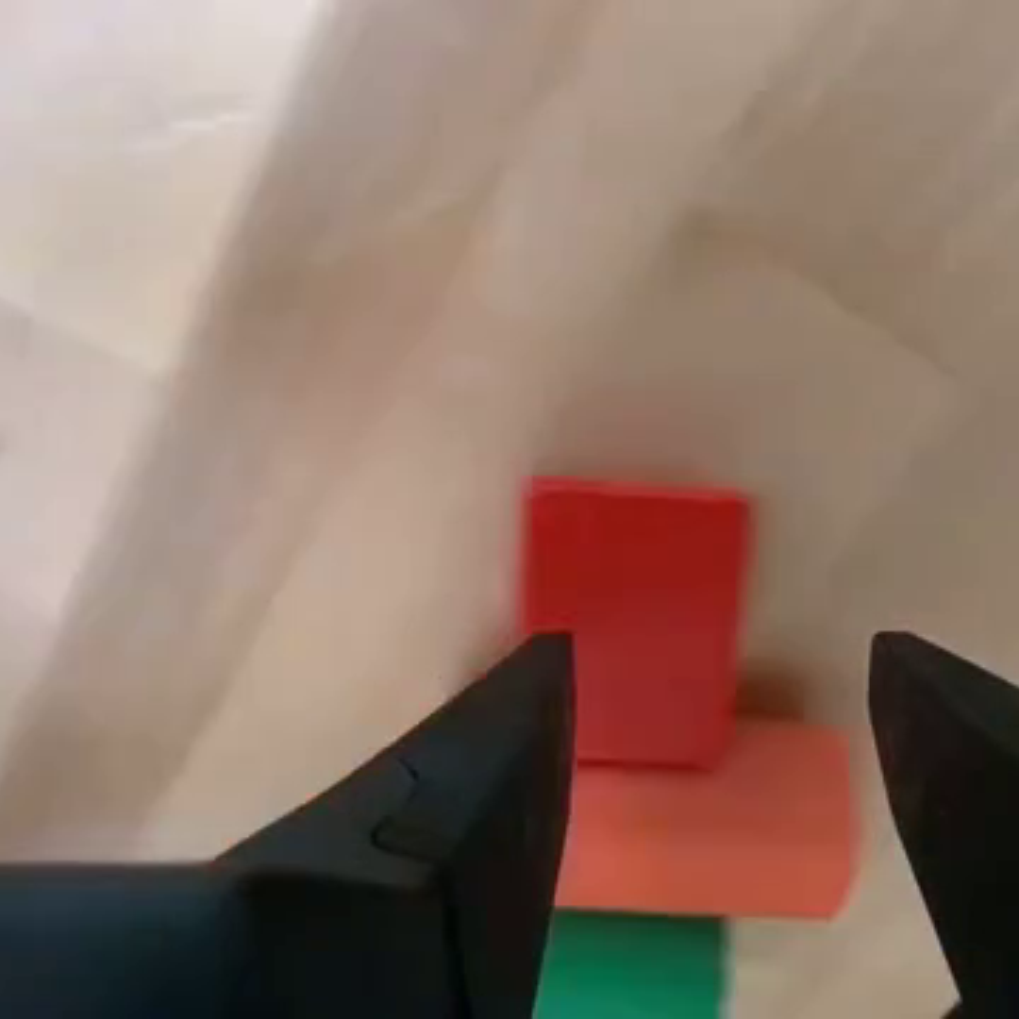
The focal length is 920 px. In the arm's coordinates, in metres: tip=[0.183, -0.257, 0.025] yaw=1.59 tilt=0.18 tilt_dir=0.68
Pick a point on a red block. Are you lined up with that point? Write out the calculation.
Red block: at (638, 607)
Spot straight below the gripper: (697, 623)
Offset right in the picture ≈ -0.008 m
Offset up in the picture ≈ 0.002 m
Picture right, in the arm's axes = (cos(yaw), sin(yaw)) = (cos(1.59), sin(1.59)) = (-0.019, 1.000)
Picture up, in the arm's axes = (-sin(yaw), cos(yaw)) = (-1.000, -0.019)
Move = offset right × picture right + offset up × picture up = -0.008 × (-0.019, 1.000) + 0.002 × (-1.000, -0.019) = (-0.002, -0.008) m
Goal = tip + move = (0.183, -0.257) + (-0.002, -0.008) = (0.181, -0.265) m
Length of the move = √((-0.002)² + (-0.008)²) = 0.008 m
Lined up (within 0.02 m)? 0.008 < 0.02, so yes
